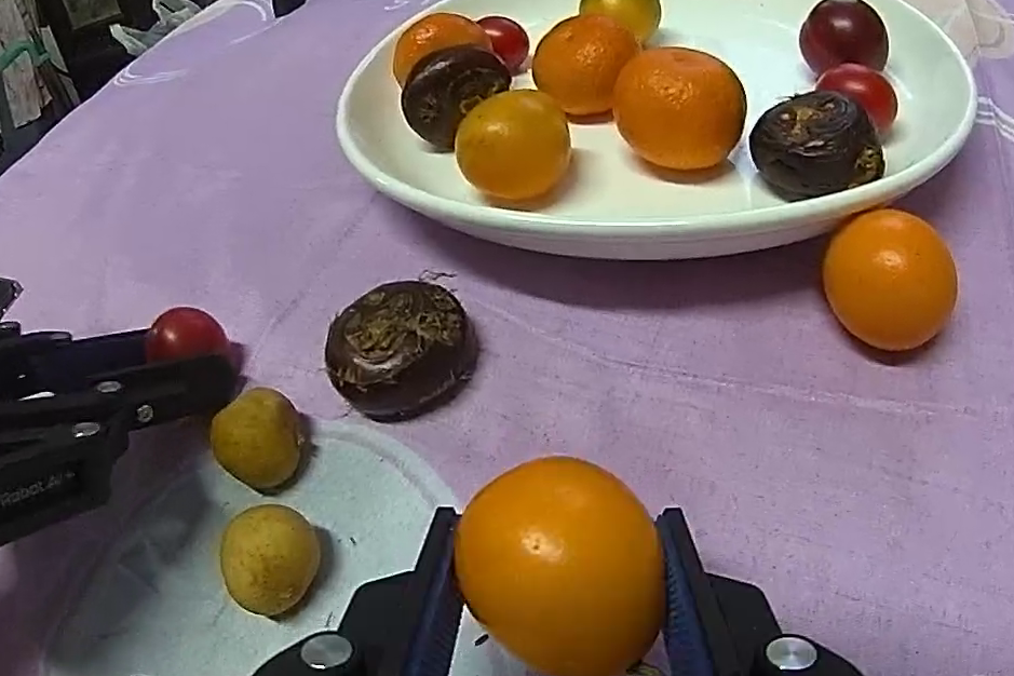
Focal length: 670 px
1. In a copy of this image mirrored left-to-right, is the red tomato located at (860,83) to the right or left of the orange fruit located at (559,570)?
left
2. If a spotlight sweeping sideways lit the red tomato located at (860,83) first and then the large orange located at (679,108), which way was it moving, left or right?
left
